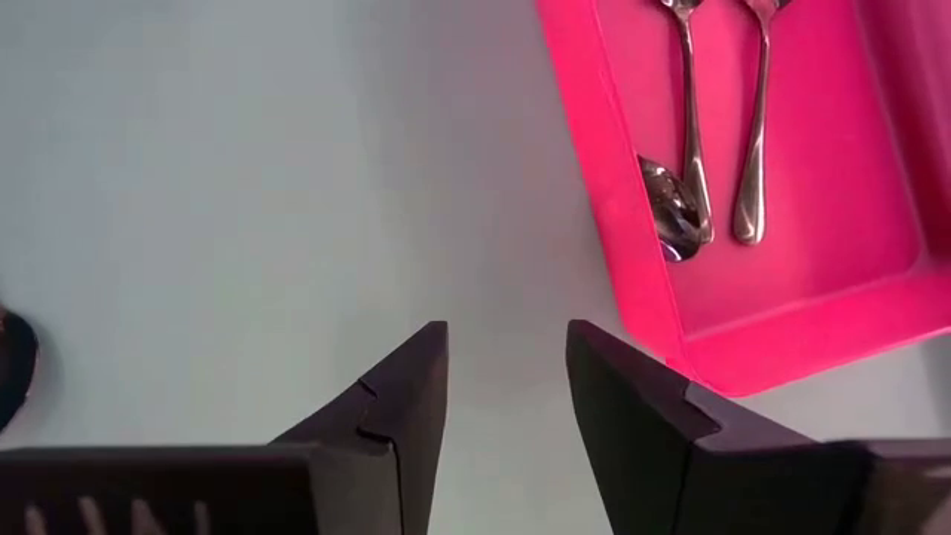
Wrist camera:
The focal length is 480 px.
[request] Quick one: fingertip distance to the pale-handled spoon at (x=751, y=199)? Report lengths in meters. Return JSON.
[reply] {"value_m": 0.198}
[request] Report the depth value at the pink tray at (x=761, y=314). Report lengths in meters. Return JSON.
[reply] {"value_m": 0.249}
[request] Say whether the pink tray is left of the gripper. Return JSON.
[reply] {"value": false}
